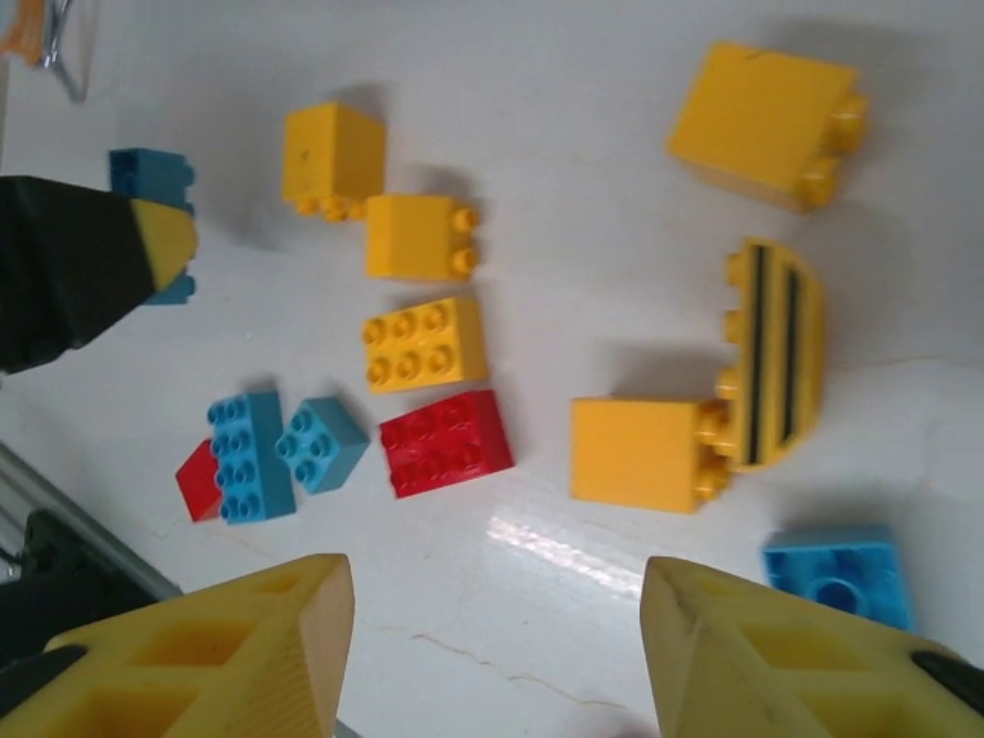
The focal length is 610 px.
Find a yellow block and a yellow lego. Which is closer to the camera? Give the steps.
Yellow block: at (418, 234), depth ≈ 23.1 cm
Yellow lego: at (771, 122), depth ≈ 15.7 cm
Depths: 15.7 < 23.1
Closer to the camera: yellow lego
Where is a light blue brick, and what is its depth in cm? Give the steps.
Pixel: (323, 445)
Edge pixels: (292, 473), (350, 415)
Size in the image = √((350 − 292)² + (473 − 415)²) = 82 px
Real size ≈ 3.6 cm
Distance = focal length × real size / size in the image = 610 × 3.6 / 82 = 26.8 cm
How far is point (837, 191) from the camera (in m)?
0.176
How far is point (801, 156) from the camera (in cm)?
15.3
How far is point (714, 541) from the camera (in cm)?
19.6
